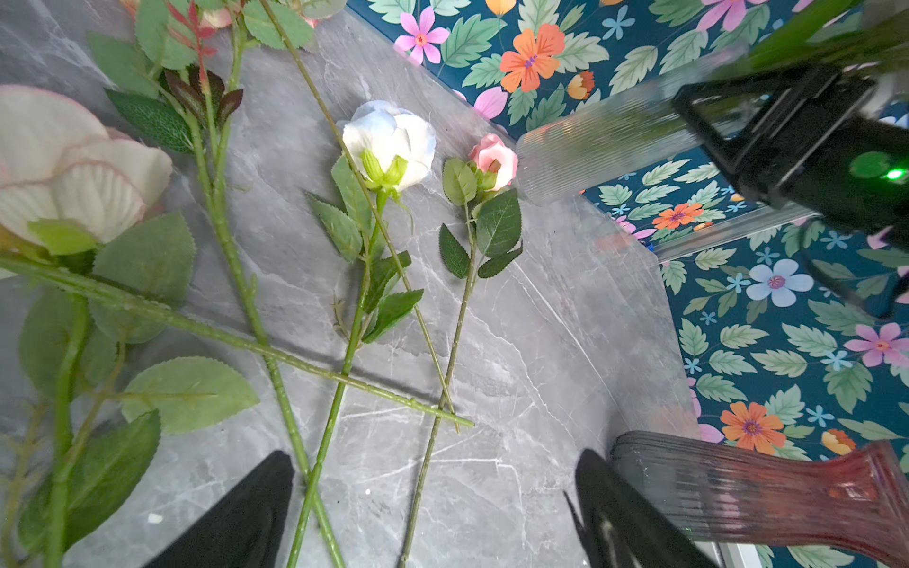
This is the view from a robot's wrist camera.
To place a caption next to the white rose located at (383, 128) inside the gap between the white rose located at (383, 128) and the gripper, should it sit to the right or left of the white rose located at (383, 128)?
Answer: Right
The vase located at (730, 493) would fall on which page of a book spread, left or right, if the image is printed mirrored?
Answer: Left
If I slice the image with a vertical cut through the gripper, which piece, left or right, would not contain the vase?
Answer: Left
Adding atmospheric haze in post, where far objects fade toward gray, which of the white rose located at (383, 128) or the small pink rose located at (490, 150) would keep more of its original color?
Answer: The white rose
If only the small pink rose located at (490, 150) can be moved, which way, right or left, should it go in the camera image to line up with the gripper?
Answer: Left
